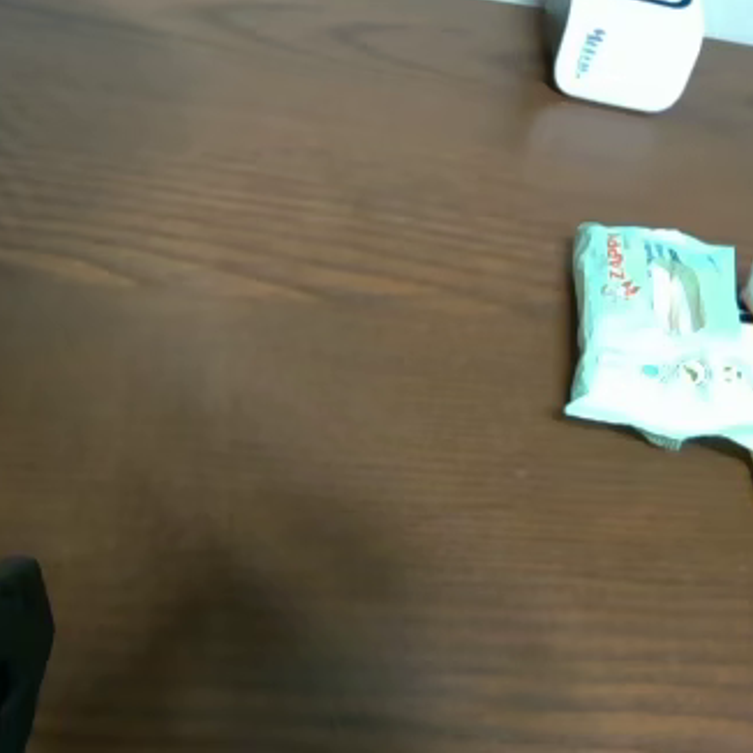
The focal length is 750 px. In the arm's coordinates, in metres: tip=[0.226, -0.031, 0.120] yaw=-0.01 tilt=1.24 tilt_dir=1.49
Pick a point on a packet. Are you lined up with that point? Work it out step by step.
Packet: pixel (664, 375)
Spot straight below the gripper: below the picture
Error right in the picture: about 0.125 m
Error up in the picture: about 0.154 m
Picture right, in the arm's axes = (cos(yaw), sin(yaw)) = (cos(-0.01), sin(-0.01)) = (1.000, -0.010)
Picture up, in the arm's axes = (-sin(yaw), cos(yaw)) = (0.010, 1.000)
Move = error right * picture right + error up * picture up = 0.125 * (1.000, -0.010) + 0.154 * (0.010, 1.000) = (0.127, 0.153) m
Goal = tip + move = (0.226, -0.031) + (0.127, 0.153) = (0.353, 0.122) m
Length of the move = sqrt(0.127^2 + 0.153^2) = 0.199 m
Lined up (within 0.02 m)? 0.199 >= 0.02, so no
